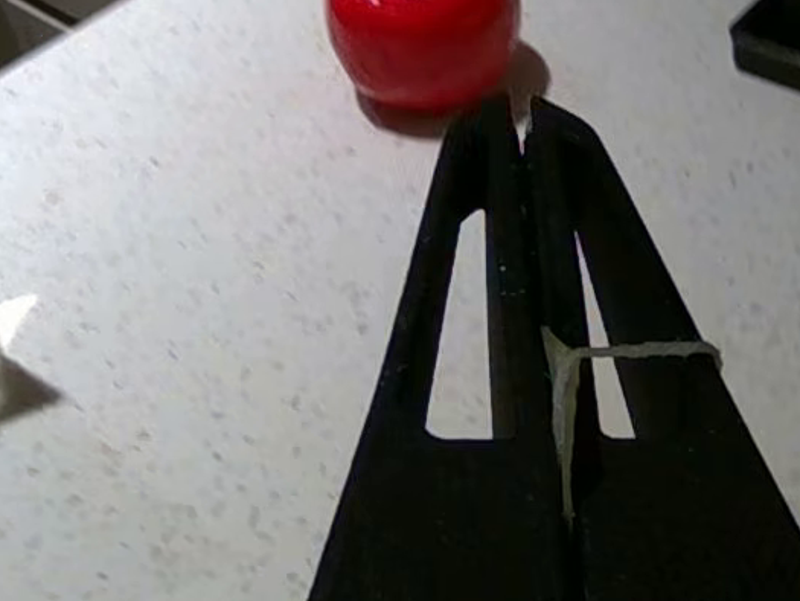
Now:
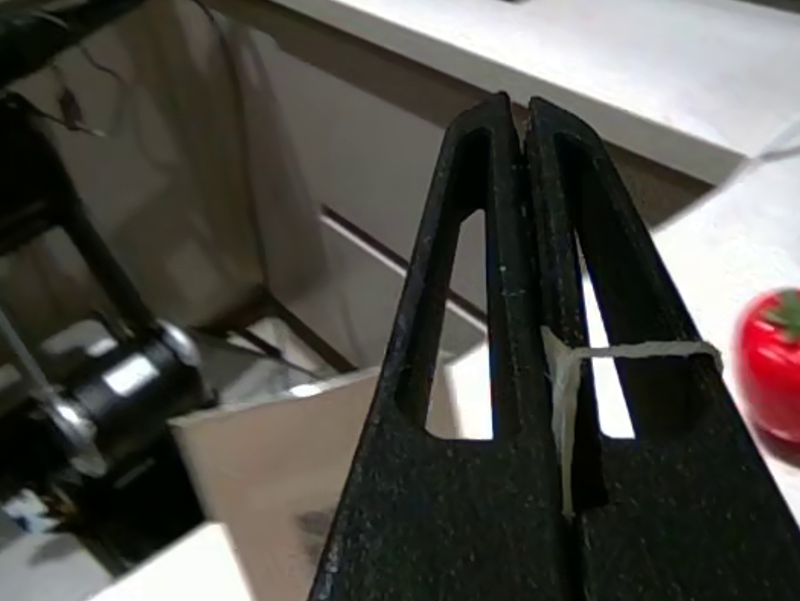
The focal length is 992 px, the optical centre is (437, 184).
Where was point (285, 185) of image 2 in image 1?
out of view
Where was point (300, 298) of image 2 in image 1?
hidden
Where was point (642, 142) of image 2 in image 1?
out of view
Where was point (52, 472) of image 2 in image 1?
out of view
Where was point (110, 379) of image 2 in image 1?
out of view
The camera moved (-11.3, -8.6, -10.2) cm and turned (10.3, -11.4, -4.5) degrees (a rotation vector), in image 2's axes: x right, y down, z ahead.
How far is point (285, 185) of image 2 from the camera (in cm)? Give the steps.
Same point in image 1: out of view, so can't triangulate
Estimated depth ≈ 155.1 cm
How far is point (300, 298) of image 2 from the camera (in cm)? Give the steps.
Same point in image 1: hidden, so can't triangulate
Estimated depth ≈ 172.1 cm
